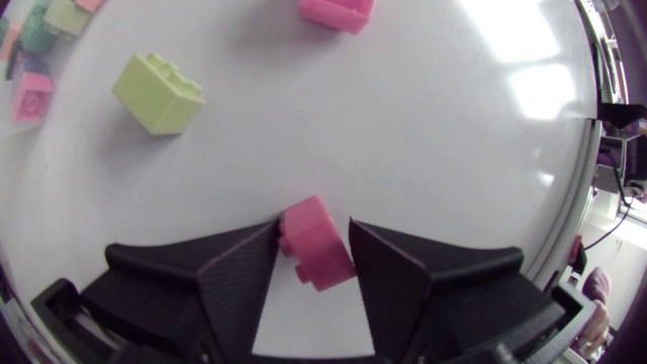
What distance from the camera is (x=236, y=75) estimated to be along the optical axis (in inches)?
3.95

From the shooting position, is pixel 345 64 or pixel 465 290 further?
pixel 345 64

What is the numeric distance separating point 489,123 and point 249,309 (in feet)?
0.585

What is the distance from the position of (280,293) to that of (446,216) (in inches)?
4.52

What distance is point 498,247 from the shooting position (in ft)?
0.480

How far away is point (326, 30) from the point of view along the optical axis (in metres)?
0.103

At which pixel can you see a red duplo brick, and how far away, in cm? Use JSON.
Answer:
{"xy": [315, 244], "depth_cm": 9.2}

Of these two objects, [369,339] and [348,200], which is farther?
[369,339]

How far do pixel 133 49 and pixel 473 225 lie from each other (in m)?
0.251

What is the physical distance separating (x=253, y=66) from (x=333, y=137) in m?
0.052

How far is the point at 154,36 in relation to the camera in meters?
0.089

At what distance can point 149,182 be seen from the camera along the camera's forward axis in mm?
101

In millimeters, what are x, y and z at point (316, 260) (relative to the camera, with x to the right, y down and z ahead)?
(1, 41, 92)

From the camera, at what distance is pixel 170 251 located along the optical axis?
0.054 metres

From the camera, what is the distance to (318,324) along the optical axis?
12.9cm

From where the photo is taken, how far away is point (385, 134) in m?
0.115

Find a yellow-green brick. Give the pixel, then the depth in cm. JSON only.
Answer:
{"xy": [157, 93], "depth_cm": 6.8}

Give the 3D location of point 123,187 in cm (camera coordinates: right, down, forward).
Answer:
(-11.0, 1.3, 9.9)

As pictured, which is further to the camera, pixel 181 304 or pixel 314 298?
pixel 314 298
